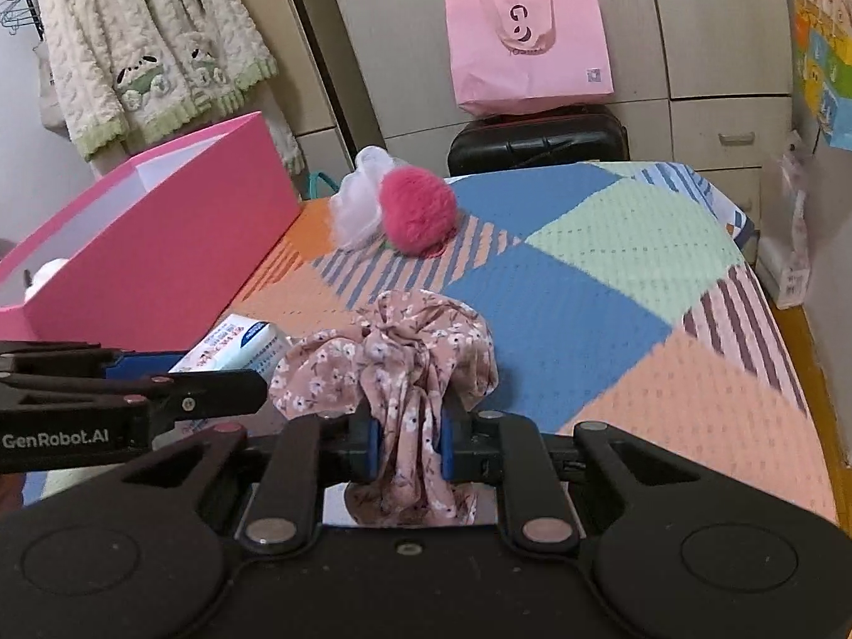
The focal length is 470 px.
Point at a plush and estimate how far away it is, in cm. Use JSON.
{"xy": [415, 198], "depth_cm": 30.0}
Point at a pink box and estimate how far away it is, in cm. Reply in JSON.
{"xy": [161, 243], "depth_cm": 27.6}
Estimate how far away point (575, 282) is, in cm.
24.7
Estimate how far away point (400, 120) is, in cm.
106.0
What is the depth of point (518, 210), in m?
0.330
